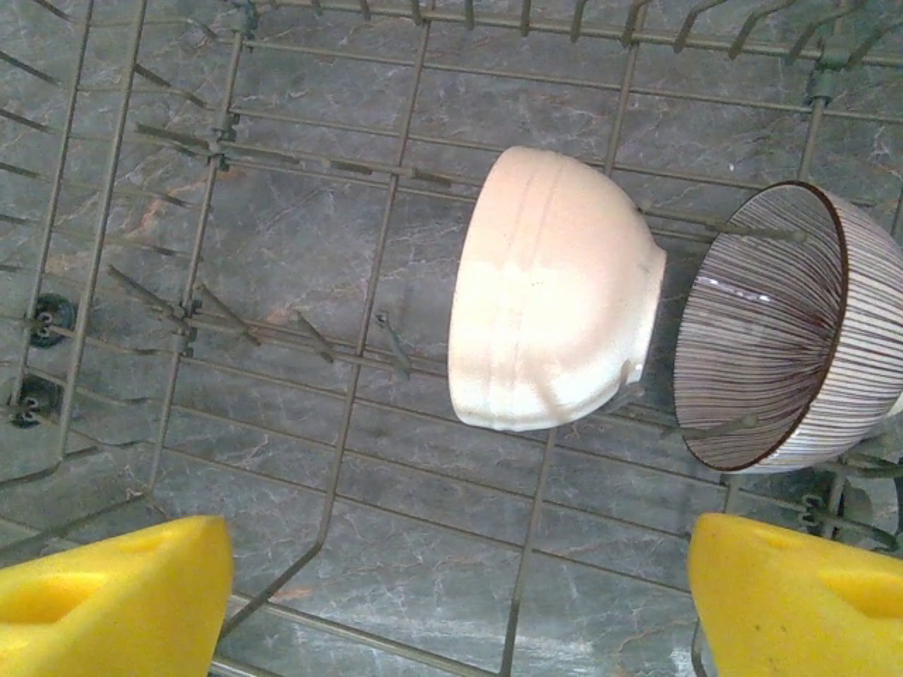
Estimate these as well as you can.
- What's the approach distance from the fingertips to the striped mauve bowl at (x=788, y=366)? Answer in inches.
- 5.5 in
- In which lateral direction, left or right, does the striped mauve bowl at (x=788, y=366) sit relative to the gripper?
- right
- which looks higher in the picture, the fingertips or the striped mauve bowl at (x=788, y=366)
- the striped mauve bowl at (x=788, y=366)
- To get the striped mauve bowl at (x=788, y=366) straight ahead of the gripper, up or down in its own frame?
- down
